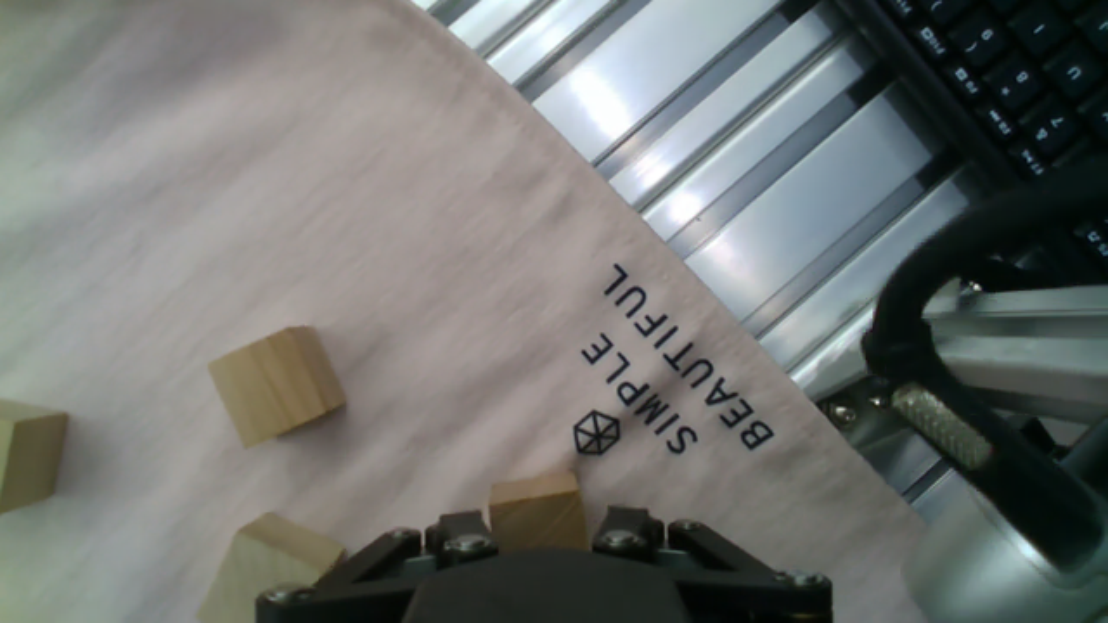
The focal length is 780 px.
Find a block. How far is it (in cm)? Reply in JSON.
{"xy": [279, 388], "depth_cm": 25.0}
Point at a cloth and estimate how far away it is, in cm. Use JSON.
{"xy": [283, 166], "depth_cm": 27.8}
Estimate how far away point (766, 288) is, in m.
0.286
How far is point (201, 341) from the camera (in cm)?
27.7
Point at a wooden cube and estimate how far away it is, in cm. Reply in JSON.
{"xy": [32, 424], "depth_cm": 25.5}
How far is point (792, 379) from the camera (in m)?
0.274
